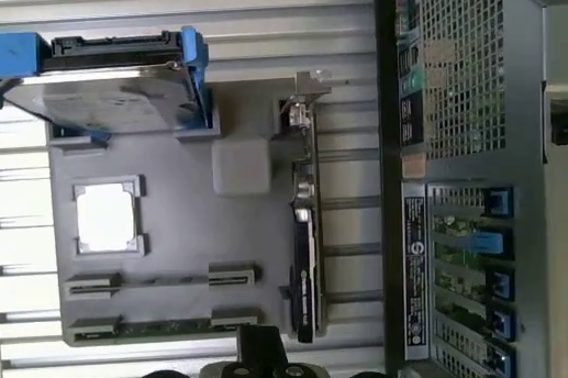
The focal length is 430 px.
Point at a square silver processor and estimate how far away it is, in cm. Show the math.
Location: (108, 218)
Opposite edges: (107, 182), (111, 253)
Apparent size = sqrt((111 - 107)^2 + (253 - 182)^2) = 71 px
Physical size: about 5.6 cm
Depth = focal length * physical size / apparent size = 430 * 5.6 / 71 = 33.9 cm
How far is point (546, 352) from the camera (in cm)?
19.0
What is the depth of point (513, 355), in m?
0.21
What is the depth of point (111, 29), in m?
0.35
